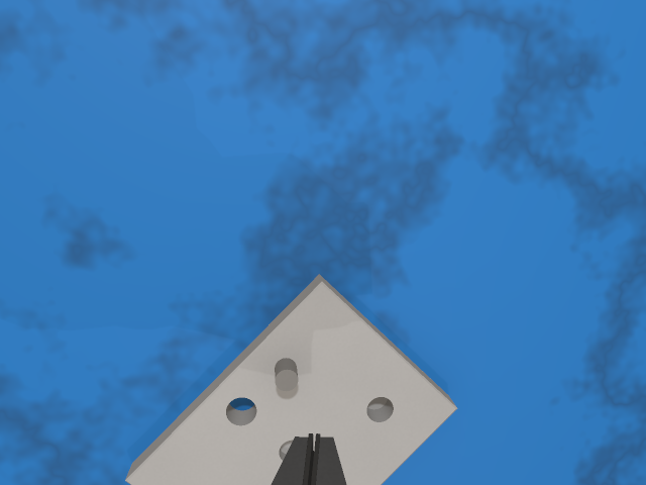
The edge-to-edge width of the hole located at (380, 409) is 8 millimetres.
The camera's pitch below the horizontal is 78 degrees.
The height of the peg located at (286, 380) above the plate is 8 millimetres.
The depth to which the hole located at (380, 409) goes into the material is 8 millimetres.
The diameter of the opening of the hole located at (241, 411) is 9 millimetres.
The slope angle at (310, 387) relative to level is 0 degrees.
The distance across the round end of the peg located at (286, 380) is 6 millimetres.
